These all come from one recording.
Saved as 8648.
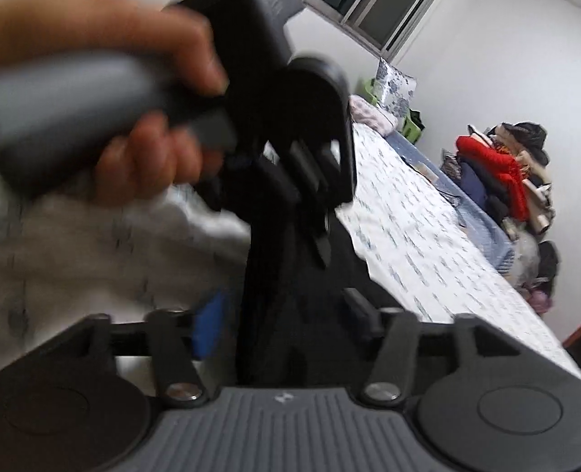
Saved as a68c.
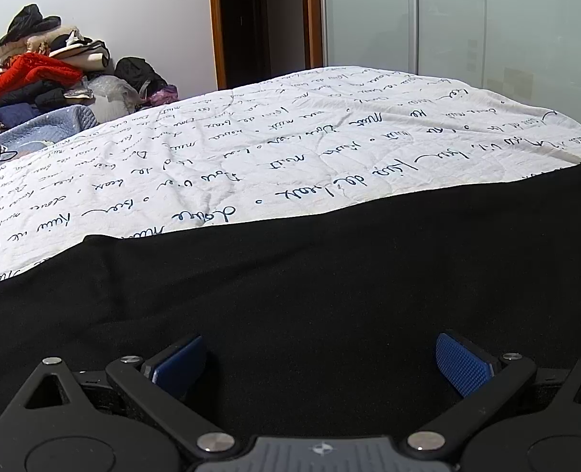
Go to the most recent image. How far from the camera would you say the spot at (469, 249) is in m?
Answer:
Maybe 0.179m.
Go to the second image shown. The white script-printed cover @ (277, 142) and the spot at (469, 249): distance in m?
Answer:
0.240m or so.
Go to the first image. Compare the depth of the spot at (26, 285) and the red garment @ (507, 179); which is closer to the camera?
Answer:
I'd say the spot at (26, 285).
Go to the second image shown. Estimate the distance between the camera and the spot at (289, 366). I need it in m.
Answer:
The depth is 0.136m.
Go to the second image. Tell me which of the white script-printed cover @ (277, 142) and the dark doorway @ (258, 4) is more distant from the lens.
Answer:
The farther one is the dark doorway.
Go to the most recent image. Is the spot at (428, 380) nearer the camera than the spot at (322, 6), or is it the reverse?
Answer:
It's the spot at (428, 380).
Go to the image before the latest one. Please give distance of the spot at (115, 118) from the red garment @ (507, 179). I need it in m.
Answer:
~2.211m
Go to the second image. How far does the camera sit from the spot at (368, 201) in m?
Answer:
Its depth is about 0.244m.
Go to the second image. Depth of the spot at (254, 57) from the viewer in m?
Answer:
Depth: 3.638m.
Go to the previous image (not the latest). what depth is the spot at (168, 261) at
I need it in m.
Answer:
It's roughly 0.199m from the lens.
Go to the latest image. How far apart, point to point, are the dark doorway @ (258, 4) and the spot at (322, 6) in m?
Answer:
2.557m or so.
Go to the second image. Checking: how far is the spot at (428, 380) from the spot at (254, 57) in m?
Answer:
My estimate is 4.100m.
